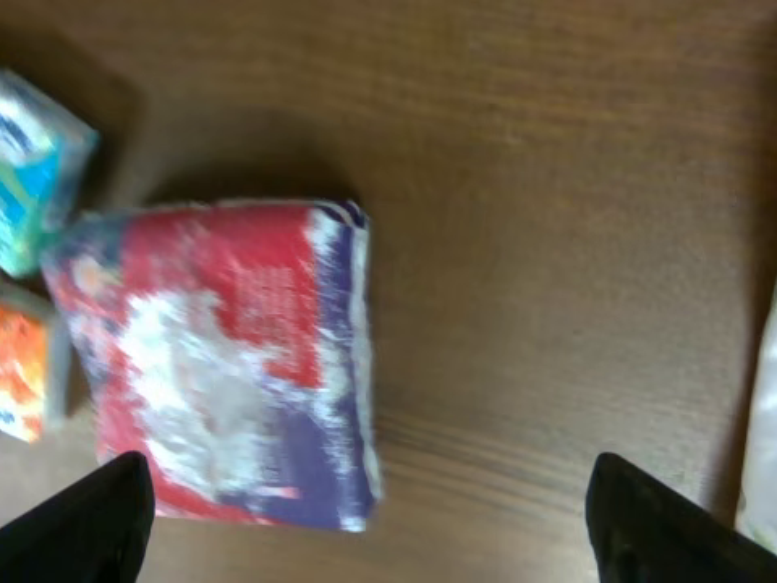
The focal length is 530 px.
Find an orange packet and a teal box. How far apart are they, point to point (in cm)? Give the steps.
Orange packet: at (12, 347), depth: about 25.8 cm
Teal box: at (18, 144), depth: about 22.2 cm
Offset across the image: about 9.4 cm
Depth offset = 25.8 - 22.2 = 3.6 cm
Distance = sqrt(offset across the image^2 + depth offset^2) = sqrt(9.4^2 + 3.6^2) = 10.1 cm
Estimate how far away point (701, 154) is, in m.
0.193
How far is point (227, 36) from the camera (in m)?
0.217
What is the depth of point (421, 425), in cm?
25.1
